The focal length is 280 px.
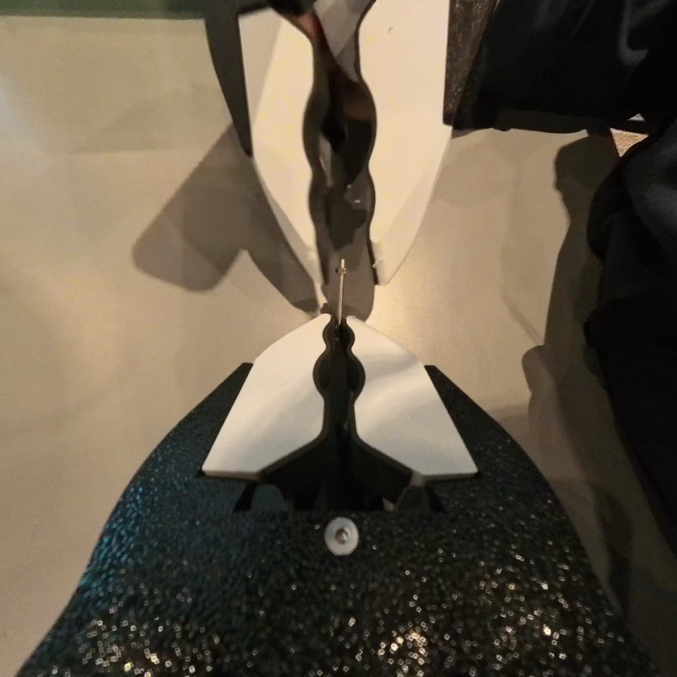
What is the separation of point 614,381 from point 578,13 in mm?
200

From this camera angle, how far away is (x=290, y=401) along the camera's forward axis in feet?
0.267

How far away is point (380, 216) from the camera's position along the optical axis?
102 mm

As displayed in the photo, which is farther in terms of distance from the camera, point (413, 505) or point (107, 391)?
point (107, 391)

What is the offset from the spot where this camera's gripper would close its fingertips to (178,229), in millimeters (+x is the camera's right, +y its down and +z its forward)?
(-86, -49, 8)

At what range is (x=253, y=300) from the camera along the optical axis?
0.483ft

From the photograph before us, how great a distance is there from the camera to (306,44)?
0.307 ft

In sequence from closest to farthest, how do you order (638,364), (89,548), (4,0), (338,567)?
(338,567)
(89,548)
(638,364)
(4,0)

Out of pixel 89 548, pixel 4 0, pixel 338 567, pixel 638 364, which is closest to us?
pixel 338 567

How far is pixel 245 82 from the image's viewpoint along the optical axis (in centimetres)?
10.3

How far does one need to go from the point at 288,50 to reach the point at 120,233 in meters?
0.117

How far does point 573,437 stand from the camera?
148 mm

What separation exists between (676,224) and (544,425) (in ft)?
0.338

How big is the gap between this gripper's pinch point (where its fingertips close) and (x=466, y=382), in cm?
7.4

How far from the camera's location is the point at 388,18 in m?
0.084

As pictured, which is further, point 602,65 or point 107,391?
point 602,65

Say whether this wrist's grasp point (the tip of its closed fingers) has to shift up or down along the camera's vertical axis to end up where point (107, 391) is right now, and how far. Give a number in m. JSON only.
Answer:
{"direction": "down", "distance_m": 0.033}

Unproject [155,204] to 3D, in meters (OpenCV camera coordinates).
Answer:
(-0.099, -0.072, 0.154)

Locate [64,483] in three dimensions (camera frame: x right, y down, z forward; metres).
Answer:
(-0.114, 0.060, 0.118)

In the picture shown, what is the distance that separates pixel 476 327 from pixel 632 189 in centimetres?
10.5

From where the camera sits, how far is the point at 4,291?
5.26 inches

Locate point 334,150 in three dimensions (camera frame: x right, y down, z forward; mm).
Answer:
(-3, -116, 176)

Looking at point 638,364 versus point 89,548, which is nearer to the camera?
point 89,548

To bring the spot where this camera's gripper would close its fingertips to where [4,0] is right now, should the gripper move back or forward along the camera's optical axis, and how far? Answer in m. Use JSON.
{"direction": "forward", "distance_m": 0.030}

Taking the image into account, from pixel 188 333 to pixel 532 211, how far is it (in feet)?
0.716

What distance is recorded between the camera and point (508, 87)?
18.6 cm

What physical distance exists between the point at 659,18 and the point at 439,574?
28.6 cm
